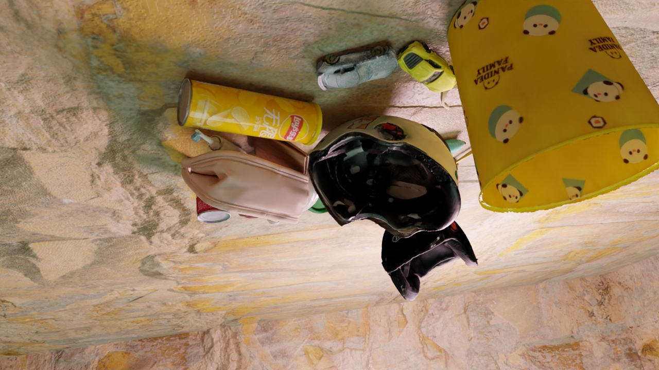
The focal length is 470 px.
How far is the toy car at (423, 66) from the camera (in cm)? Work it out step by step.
Opposite edges: (403, 48), (453, 88)
Actual size across the line of sight ≈ 9.6 cm
Apparent size = √((453 - 403)² + (88 - 48)²) = 64 px
Distance = focal length · actual size / apparent size = 470 · 9.6 / 64 = 70.5 cm
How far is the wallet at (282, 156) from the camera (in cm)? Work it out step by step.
Opposite edges: (250, 140), (306, 162)
Actual size across the line of sight ≈ 10.7 cm
Apparent size = √((306 - 250)² + (162 - 140)²) = 60 px
Distance = focal length · actual size / apparent size = 470 · 10.7 / 60 = 83.8 cm
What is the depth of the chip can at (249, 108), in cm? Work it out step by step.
Opposite edges: (178, 100), (322, 127)
Actual size across the line of sight ≈ 22.5 cm
Apparent size = √((322 - 178)² + (127 - 100)²) = 147 px
Distance = focal length · actual size / apparent size = 470 · 22.5 / 147 = 71.9 cm
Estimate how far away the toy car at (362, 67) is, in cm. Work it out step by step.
Opposite edges: (317, 75), (397, 60)
Actual size across the line of sight ≈ 11.9 cm
Apparent size = √((397 - 317)² + (75 - 60)²) = 81 px
Distance = focal length · actual size / apparent size = 470 · 11.9 / 81 = 69.0 cm
